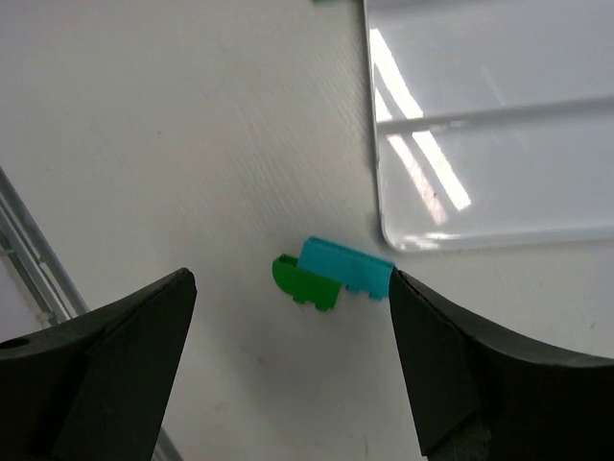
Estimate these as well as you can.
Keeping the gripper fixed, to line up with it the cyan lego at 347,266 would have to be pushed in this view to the left.
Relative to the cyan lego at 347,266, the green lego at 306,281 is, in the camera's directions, 0.027 m left, 0.010 m down and 0.005 m forward.
